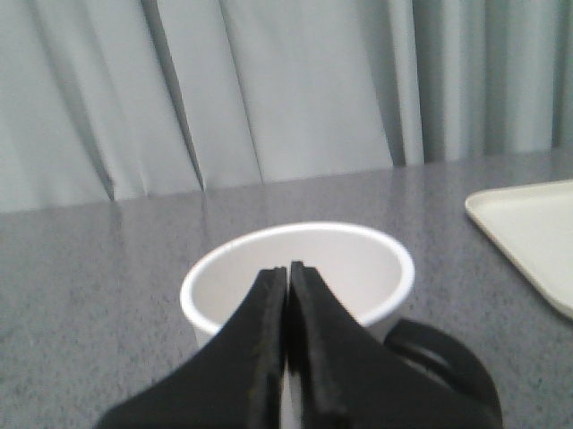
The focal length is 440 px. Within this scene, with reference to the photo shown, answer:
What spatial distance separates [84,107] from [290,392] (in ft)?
2.074

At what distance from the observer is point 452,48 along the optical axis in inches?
23.12

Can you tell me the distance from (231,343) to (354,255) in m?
0.143

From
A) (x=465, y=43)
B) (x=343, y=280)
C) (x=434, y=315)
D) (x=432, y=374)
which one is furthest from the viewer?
(x=465, y=43)

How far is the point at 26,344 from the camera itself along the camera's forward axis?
0.324 m

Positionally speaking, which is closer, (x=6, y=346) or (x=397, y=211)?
(x=6, y=346)

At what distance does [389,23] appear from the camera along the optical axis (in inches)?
22.89

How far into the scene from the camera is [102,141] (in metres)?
0.642

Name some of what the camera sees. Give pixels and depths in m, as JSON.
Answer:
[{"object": "white mug", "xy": [349, 263], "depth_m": 0.215}, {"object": "black handle", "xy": [440, 351], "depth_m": 0.143}]

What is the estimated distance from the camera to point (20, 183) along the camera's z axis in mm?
664

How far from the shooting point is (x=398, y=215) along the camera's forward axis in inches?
17.91

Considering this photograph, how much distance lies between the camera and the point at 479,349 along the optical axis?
0.821 ft

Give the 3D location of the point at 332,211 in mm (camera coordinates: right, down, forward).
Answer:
(51, 19, 493)

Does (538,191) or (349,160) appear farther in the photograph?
(349,160)

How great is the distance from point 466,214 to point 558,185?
93 mm

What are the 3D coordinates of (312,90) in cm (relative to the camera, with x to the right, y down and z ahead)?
(3.5, -14.2, 60.1)

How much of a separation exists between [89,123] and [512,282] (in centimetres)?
58.0

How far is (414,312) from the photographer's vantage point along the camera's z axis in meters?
0.292
